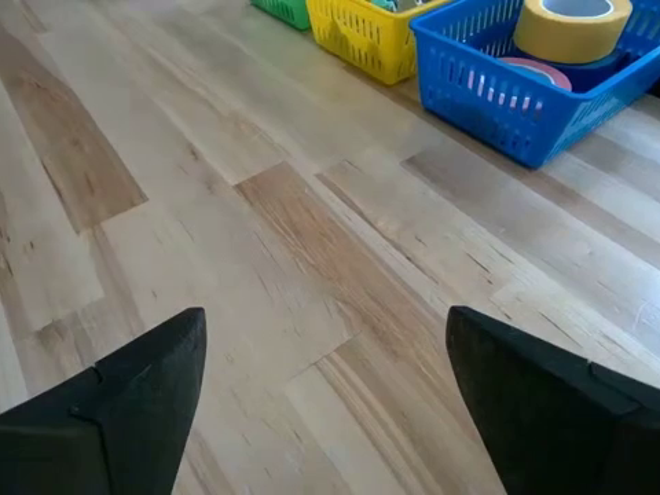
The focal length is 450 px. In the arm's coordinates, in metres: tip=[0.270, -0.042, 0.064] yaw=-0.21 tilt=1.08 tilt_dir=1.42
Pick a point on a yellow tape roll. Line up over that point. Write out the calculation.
Yellow tape roll: at (571, 25)
Where the gripper would land: (340, 432)
Offset right in the image ≈ 0.153 m
Offset up in the image ≈ 0.217 m
Image right, in the arm's axes = (cos(yaw), sin(yaw)) = (cos(-0.21), sin(-0.21)) = (0.978, -0.208)
Image up, in the arm's axes = (-sin(yaw), cos(yaw)) = (0.208, 0.978)
Move = offset right · image right + offset up · image up = 0.153 · (0.978, -0.208) + 0.217 · (0.208, 0.978) = (0.195, 0.180) m
Target = tip + move = (0.270, -0.042) + (0.195, 0.180) = (0.465, 0.138) m
Length of the move = √(0.195² + 0.180²) = 0.265 m
Already lined up (within 0.02 m)? 0.265 ≥ 0.02, so no
